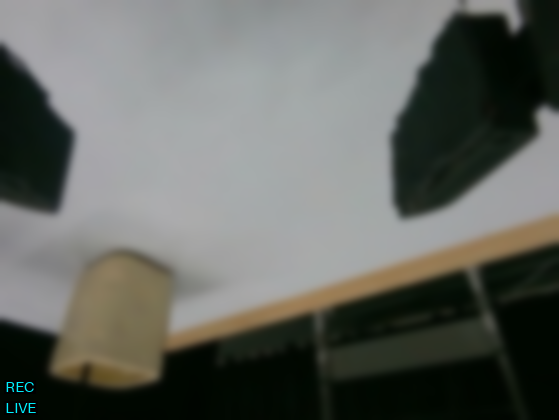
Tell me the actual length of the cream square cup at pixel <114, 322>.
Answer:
around 0.139 metres
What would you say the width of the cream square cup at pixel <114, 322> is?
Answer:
around 0.099 metres
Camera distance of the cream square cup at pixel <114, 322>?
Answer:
around 0.342 metres
